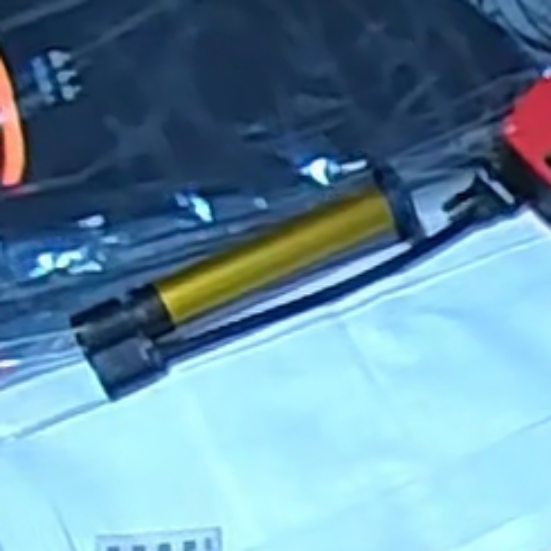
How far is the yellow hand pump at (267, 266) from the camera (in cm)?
79.3
